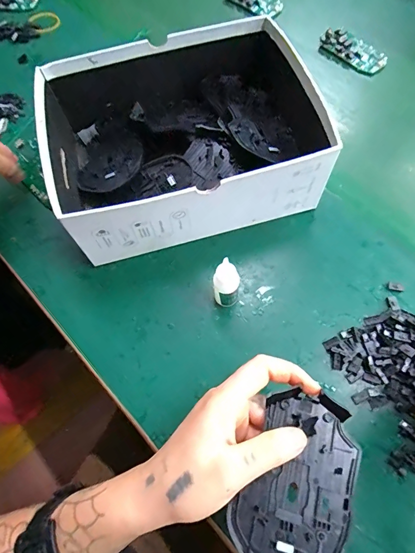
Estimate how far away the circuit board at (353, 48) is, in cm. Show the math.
Edge pixels: (323, 33), (382, 69)
Actual size ≈ 9.3 cm
Size in the image = sqrt((382 - 323)^2 + (69 - 33)^2) = 69 px
Focal length ≈ 350 px
Depth = focal length * actual size / size in the image = 350 * 9.3 / 69 = 47.2 cm
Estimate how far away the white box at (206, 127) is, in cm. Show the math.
Edge pixels: (42, 171), (322, 96)
Actual size ≈ 29.6 cm
Size in the image = sqrt((322 - 42)^2 + (171 - 96)^2) = 290 px
Depth = focal length * actual size / size in the image = 350 * 29.6 / 290 = 35.7 cm
